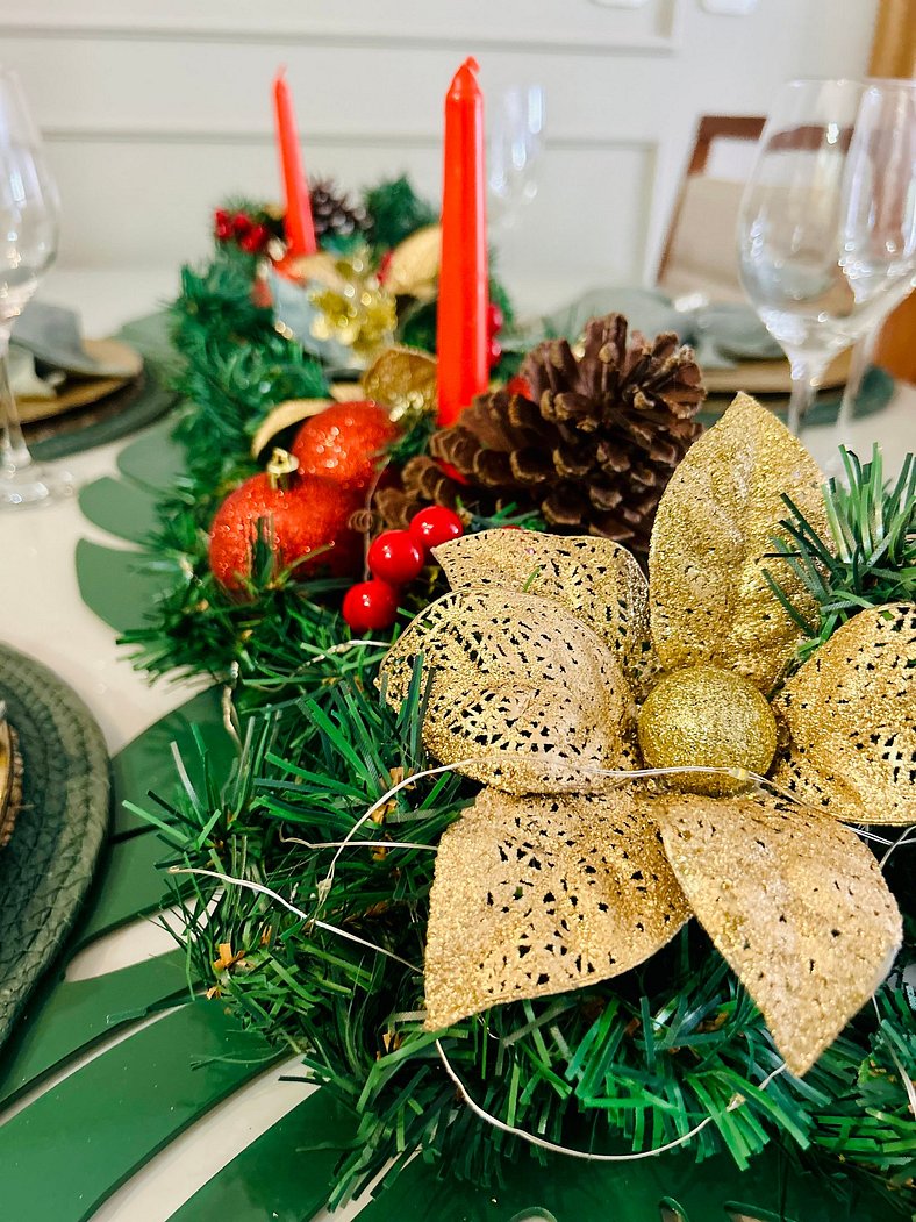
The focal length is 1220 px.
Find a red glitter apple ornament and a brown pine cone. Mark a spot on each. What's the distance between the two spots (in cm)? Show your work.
Red glitter apple ornament: at (287, 526), depth ≈ 46.3 cm
Brown pine cone: at (578, 434), depth ≈ 44.1 cm
Offset in the image plane ≈ 11.2 cm
Depth offset = 46.3 - 44.1 = 2.2 cm
Distance = √(offset in the image plane² + depth offset²) = √(11.2² + 2.2²) = 11.4 cm
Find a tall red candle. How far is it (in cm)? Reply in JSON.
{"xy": [462, 254], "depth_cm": 48.5}
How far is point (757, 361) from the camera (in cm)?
70.1
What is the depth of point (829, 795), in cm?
33.3
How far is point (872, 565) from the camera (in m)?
0.362
